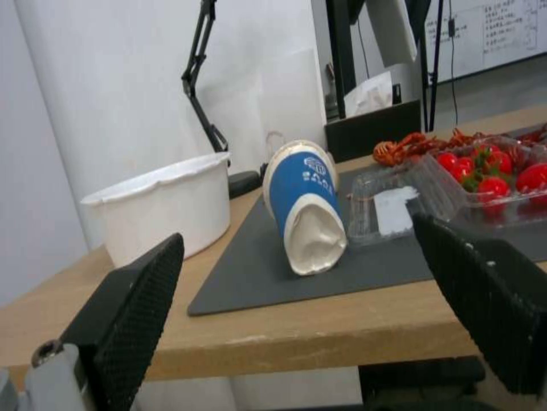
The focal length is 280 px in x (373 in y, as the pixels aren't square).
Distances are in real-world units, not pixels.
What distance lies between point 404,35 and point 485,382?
1082mm

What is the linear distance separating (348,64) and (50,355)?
965 millimetres

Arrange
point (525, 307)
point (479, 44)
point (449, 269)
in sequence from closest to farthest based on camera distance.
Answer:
point (525, 307) < point (449, 269) < point (479, 44)

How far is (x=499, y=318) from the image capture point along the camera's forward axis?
0.241 feet

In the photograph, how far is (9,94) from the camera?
2.694 ft

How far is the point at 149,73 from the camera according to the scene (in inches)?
34.80

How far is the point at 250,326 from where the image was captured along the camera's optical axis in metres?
0.232

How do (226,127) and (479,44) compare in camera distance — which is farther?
(479,44)

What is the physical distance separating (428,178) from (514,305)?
314 millimetres

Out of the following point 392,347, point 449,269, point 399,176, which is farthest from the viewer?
point 399,176

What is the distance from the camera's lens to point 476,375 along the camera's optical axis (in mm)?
1015

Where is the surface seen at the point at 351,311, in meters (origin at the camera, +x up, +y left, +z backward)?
(-0.060, -0.060, -0.215)

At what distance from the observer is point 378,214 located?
1.124 feet

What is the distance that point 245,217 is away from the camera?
1.663 ft

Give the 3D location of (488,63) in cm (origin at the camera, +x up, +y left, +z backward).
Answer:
(90.6, -177.3, -228.7)

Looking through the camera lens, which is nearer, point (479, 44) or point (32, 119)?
point (32, 119)

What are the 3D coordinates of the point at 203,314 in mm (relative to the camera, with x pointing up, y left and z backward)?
(-76, 68, -266)

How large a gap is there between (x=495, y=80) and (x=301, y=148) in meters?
2.995

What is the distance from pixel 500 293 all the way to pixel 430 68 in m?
2.777

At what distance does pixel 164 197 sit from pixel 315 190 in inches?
8.05

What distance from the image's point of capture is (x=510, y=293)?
0.230 ft

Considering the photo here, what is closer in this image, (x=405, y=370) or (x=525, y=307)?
(x=525, y=307)

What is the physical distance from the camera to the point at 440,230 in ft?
0.321
